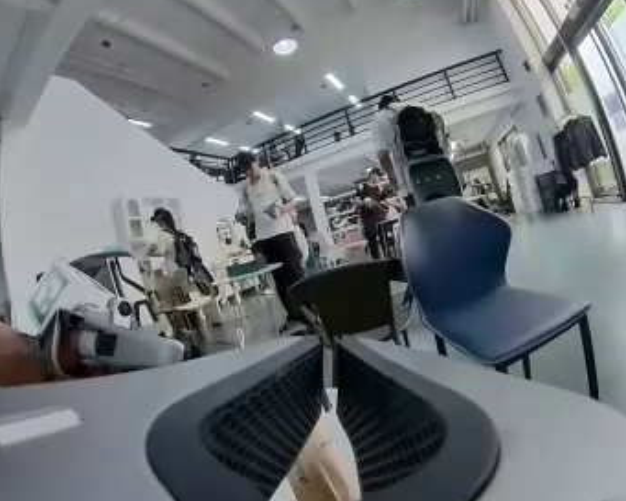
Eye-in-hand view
- deeper object, the spot at pixel (305, 127) vs the spot at pixel (155, 160): spot at pixel (305, 127)
- depth of the spot at pixel (570, 373) (m): 0.83
- camera depth of the spot at pixel (234, 21) (m): 4.84
- camera range to the spot at pixel (390, 276) (m): 0.93
- farther of the spot at pixel (533, 66) and the spot at pixel (353, 164): spot at pixel (353, 164)
- real distance the spot at pixel (390, 276) to the spot at pixel (570, 373) (m): 0.87
